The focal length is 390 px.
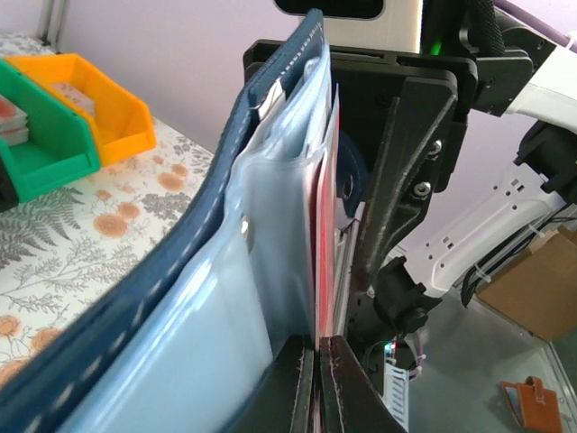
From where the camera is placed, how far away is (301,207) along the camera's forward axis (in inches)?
3.17

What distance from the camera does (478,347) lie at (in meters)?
0.75

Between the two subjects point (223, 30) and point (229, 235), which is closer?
point (229, 235)

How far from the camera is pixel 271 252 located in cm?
8.4

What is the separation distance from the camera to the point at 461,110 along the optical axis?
16.4cm

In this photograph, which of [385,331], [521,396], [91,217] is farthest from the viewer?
[521,396]

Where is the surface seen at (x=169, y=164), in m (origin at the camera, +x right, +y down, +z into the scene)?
(-0.202, -0.088, 0.675)

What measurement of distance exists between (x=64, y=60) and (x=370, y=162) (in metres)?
0.61

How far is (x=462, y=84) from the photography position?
0.16 metres

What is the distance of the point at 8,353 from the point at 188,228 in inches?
15.62

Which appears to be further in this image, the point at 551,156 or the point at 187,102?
the point at 187,102

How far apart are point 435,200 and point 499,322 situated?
0.33 meters

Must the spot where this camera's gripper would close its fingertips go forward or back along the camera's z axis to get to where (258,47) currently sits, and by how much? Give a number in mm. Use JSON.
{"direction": "forward", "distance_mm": 78}

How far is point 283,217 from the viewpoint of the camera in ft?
0.27

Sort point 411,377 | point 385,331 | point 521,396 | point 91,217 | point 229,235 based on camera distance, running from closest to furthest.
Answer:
point 229,235
point 91,217
point 385,331
point 411,377
point 521,396

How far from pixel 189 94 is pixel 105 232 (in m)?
0.40

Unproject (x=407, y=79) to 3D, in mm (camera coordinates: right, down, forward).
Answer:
(45, -52, 145)

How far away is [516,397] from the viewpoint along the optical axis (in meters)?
0.66

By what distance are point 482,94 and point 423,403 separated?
49.2 cm

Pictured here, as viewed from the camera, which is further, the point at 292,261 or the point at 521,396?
the point at 521,396

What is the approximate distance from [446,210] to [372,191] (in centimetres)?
74.8

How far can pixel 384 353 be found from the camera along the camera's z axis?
0.60 metres

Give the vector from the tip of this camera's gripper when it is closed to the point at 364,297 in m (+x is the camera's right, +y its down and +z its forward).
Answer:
(0.110, 0.089, 0.496)

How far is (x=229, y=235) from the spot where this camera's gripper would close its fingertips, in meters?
0.04

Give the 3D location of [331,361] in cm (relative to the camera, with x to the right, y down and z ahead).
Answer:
(0.8, 2.8, 7.6)

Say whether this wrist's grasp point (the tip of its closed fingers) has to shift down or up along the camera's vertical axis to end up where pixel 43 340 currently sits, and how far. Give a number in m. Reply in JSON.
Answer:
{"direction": "down", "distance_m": 0.085}

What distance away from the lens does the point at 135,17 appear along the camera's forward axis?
74.8 centimetres
